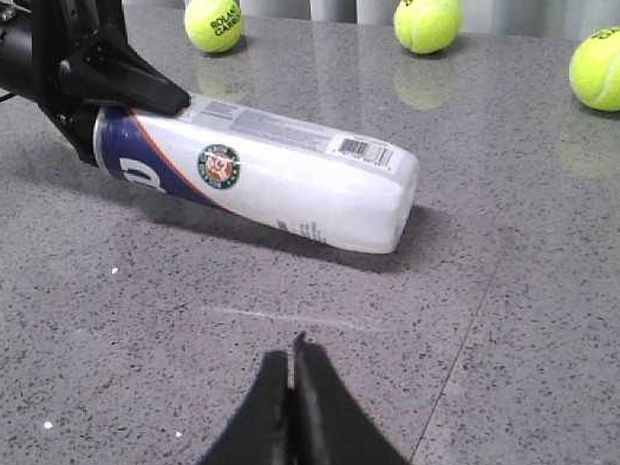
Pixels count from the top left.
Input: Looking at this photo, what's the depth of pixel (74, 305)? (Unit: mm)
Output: 372 millimeters
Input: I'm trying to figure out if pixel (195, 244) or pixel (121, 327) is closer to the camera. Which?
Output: Pixel (121, 327)
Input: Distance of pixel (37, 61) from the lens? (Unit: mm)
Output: 365 millimeters
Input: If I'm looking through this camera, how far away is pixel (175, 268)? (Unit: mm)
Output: 391 millimeters
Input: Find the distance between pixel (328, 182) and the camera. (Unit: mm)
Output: 347 millimeters
